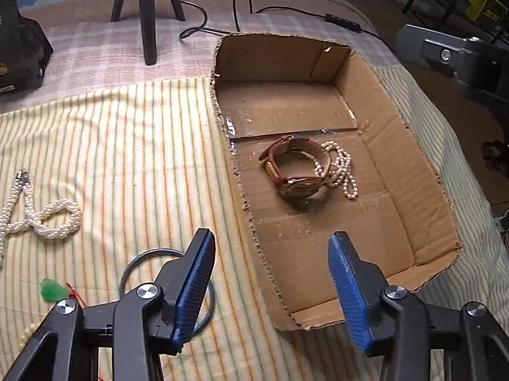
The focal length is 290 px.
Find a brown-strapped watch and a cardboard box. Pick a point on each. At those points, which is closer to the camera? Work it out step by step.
Brown-strapped watch: at (288, 186), depth: about 23.5 cm
Cardboard box: at (275, 86), depth: about 31.9 cm
Comparison: 23.5 < 31.9
Answer: brown-strapped watch
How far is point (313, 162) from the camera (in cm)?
27.7
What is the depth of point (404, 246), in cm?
25.0
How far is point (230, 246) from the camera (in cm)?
21.8
